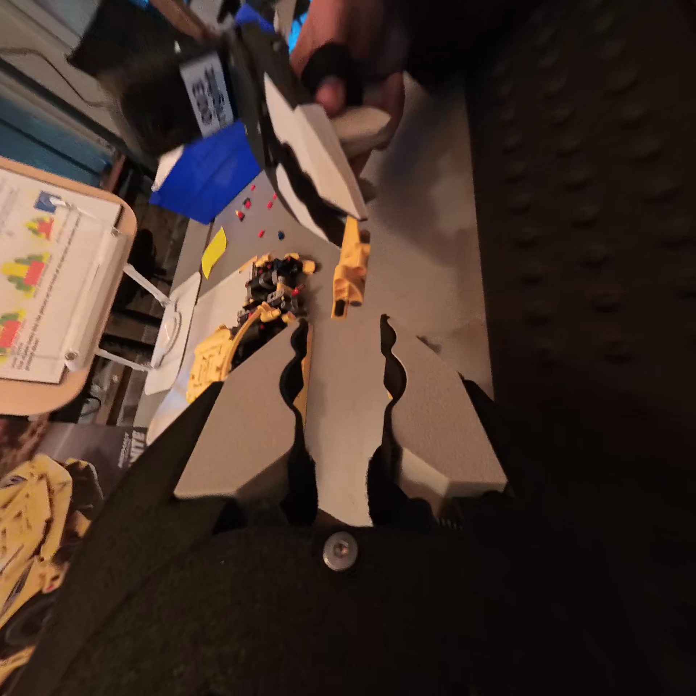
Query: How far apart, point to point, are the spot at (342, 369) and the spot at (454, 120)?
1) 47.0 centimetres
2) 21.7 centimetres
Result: 2
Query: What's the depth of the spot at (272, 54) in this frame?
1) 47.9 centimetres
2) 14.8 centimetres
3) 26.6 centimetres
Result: 2
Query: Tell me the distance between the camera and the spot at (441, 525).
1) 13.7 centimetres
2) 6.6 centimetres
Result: 2
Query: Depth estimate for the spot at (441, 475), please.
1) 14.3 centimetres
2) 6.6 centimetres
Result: 2
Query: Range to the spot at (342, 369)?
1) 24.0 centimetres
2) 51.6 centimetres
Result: 1
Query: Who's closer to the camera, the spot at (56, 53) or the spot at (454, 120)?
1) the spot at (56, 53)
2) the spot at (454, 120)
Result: 2
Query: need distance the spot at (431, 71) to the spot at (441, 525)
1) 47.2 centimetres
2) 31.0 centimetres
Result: 2
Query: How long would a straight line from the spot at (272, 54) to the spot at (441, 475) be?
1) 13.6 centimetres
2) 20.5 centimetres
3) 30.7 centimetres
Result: 2
